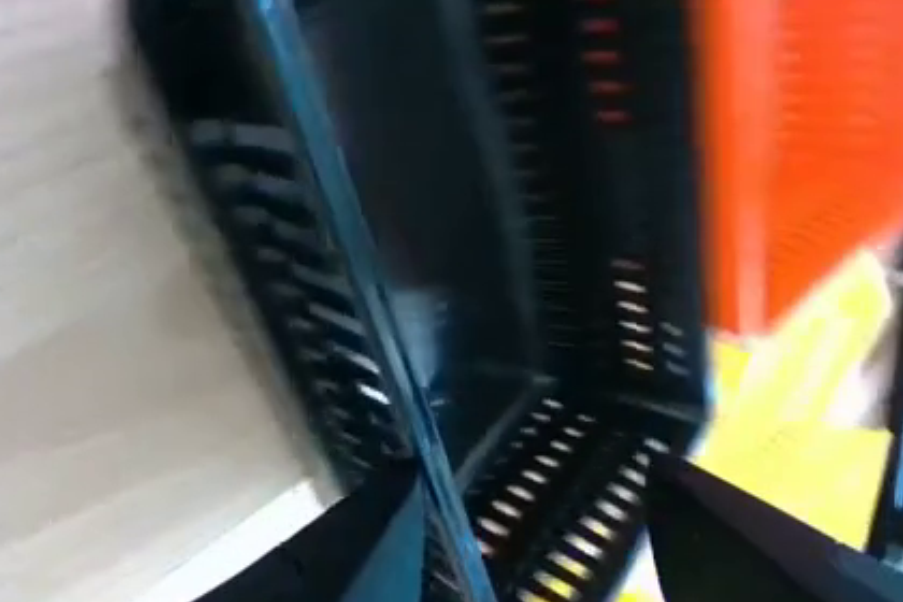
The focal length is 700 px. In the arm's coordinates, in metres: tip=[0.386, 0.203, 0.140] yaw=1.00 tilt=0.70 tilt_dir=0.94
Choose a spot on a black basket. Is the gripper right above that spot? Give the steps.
Black basket: at (433, 123)
Where the gripper would land: (268, 332)
Gap right in the picture ≈ 0.052 m
Gap up in the picture ≈ 0.049 m
Picture right, in the arm's axes = (cos(yaw), sin(yaw)) = (cos(1.00), sin(1.00)) = (0.540, 0.841)
Picture up, in the arm's axes = (-sin(yaw), cos(yaw)) = (-0.841, 0.540)
Move = gap right × picture right + gap up × picture up = 0.052 × (0.540, 0.841) + 0.049 × (-0.841, 0.540) = (-0.013, 0.070) m
Target = tip + move = (0.386, 0.203) + (-0.013, 0.070) = (0.373, 0.273) m
Distance to move = √((-0.013)² + 0.070²) = 0.071 m
Lined up (within 0.02 m)? 0.071 ≥ 0.02, so no
